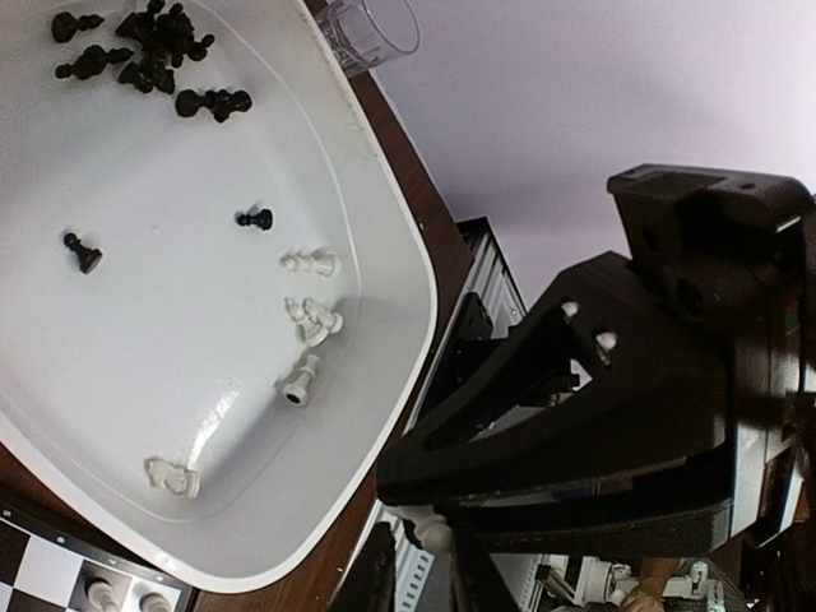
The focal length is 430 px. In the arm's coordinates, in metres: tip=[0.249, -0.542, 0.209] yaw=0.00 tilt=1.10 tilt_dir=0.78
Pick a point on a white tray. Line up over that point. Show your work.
White tray: pixel (160, 353)
Spot straight below the gripper: (423, 541)
Gap right in the image ≈ 0.004 m
Gap up in the image ≈ 0.062 m
Image right, in the arm's axes = (cos(yaw), sin(yaw)) = (cos(0.00), sin(0.00)) = (1.000, 0.000)
Image up, in the arm's axes = (-sin(yaw), cos(yaw)) = (0.000, 1.000)
Move = gap right · image right + gap up · image up = 0.004 · (1.000, 0.000) + 0.062 · (0.000, 1.000) = (0.004, 0.062) m
New position = tip + move = (0.249, -0.542) + (0.004, 0.062) = (0.253, -0.480) m
Distance to move = √(0.004² + 0.062²) = 0.062 m
Lined up before the move (within 0.02 m)? 0.062 ≥ 0.02, so no
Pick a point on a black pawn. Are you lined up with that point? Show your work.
Black pawn: pixel (89, 258)
Spot straight below the gripper: (423, 541)
Gap right in the image ≈ -0.052 m
Gap up in the image ≈ 0.103 m
Image right, in the arm's axes = (cos(yaw), sin(yaw)) = (cos(0.00), sin(0.00)) = (1.000, 0.000)
Image up, in the arm's axes = (-sin(yaw), cos(yaw)) = (0.000, 1.000)
Move = gap right · image right + gap up · image up = -0.052 · (1.000, 0.000) + 0.103 · (0.000, 1.000) = (-0.052, 0.103) m
New position = tip + move = (0.249, -0.542) + (-0.052, 0.103) = (0.197, -0.439) m
Distance to move = √((-0.052)² + 0.103²) = 0.115 m
Lined up (within 0.02 m)? 0.115 ≥ 0.02, so no
